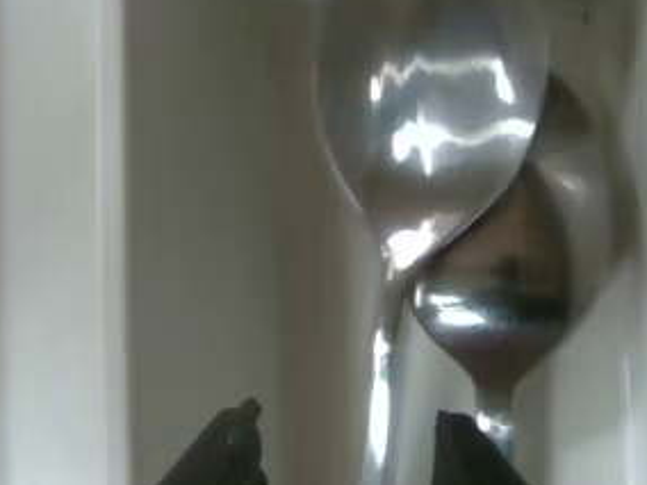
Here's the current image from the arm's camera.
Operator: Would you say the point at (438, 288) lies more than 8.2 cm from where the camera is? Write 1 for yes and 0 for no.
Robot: 1
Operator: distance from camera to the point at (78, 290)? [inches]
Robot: 7.4
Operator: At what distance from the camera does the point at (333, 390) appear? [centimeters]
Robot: 16.9
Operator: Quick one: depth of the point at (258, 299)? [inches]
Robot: 6.8
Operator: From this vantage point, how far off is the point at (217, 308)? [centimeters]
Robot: 16.4
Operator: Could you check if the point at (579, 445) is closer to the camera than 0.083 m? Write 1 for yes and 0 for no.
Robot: 0
